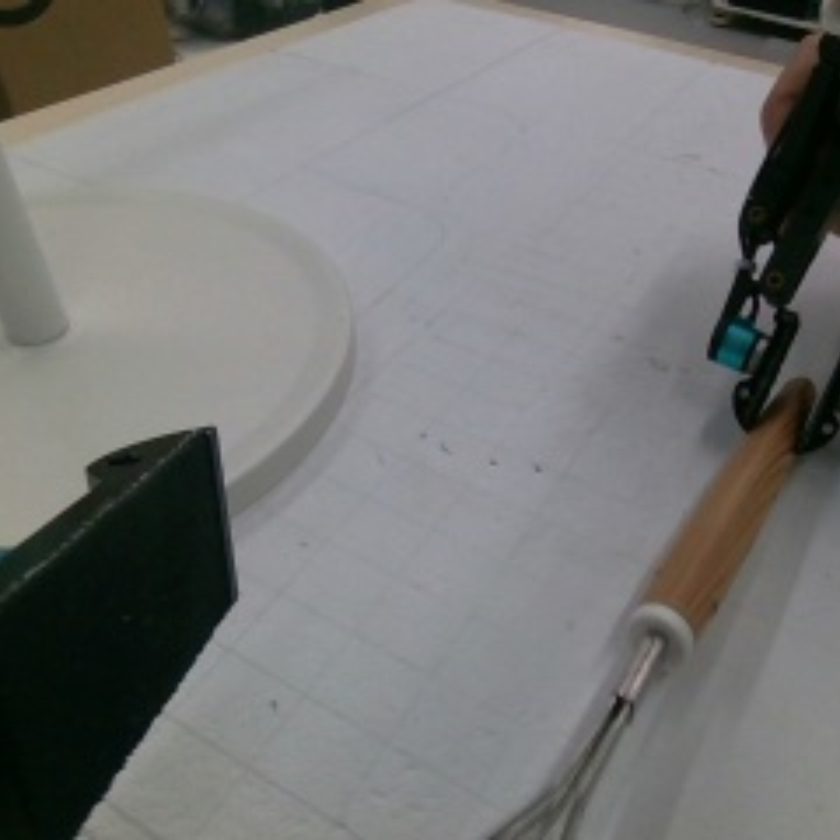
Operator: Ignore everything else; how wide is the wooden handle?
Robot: 1.7 cm
